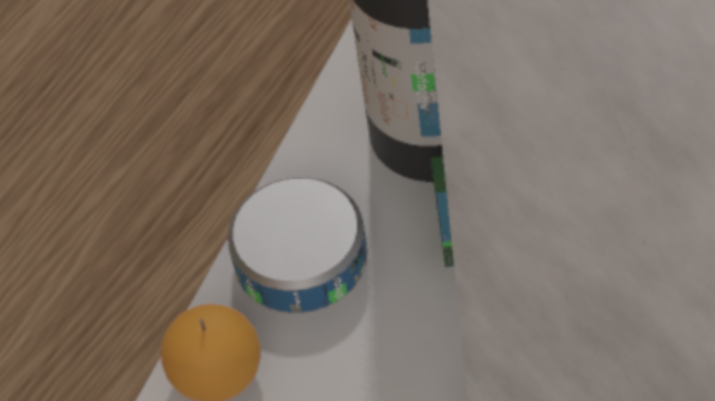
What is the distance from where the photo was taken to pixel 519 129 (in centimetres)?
86.2

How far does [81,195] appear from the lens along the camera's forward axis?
2306mm

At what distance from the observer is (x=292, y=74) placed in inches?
93.65

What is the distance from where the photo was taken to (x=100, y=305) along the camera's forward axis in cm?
221.9

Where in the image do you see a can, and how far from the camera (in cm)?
(298, 245), 126.9 cm

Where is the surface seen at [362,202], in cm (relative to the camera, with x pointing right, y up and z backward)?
(0.3, -0.1, -132.7)

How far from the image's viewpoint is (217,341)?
3.979ft

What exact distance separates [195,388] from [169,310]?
0.99 m

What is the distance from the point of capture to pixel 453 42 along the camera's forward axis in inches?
33.75

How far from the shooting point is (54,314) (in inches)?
87.33

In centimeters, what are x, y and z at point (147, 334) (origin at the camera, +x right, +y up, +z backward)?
(-22.2, -14.2, -219.2)

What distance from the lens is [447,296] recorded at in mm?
1279
